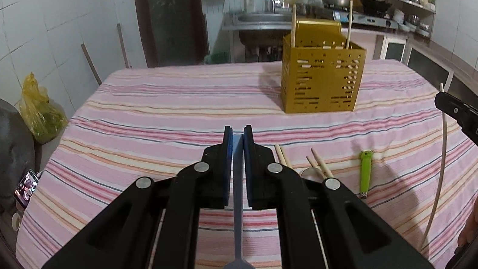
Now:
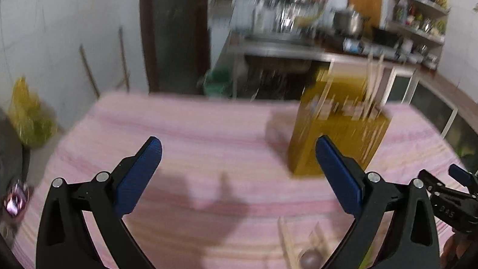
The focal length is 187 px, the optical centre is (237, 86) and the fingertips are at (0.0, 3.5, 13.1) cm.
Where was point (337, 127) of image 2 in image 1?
[315, 54]
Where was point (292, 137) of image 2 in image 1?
[281, 79]
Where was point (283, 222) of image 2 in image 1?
[279, 148]
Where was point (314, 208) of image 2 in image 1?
[307, 135]
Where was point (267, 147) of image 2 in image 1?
[261, 93]
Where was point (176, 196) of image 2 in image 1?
[182, 135]
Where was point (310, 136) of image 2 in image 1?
[291, 66]
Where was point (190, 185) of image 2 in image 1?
[195, 125]
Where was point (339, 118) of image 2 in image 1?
[314, 48]
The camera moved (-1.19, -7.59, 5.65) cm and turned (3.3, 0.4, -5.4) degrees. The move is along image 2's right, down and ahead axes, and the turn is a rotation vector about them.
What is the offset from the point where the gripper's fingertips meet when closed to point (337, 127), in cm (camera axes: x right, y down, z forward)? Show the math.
Match in image 1: (315, 54)
Lens distortion: too large to triangulate
Depth by eye ≈ 22.7 cm
Right of the camera ≈ 13.9 cm
Down from the camera ≈ 5.6 cm
Offset = (right, down, depth) - fingertips = (13.9, 5.6, 22.7) - (0.0, 3.5, 13.1) = (13.9, 2.1, 9.6) cm
Would the fingertips close on that exact spot? no
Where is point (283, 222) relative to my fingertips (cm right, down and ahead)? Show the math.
Match in image 1: (279, 148)
Lens distortion: too large to triangulate
Depth by eye ≈ 20.4 cm
Right of the camera ≈ 6.4 cm
Down from the camera ≈ 18.9 cm
Offset = (right, down, depth) - fingertips = (6.4, 18.9, 20.4) - (0.0, 3.5, 13.1) = (6.4, 15.4, 7.3) cm
Would the fingertips close on that exact spot? no
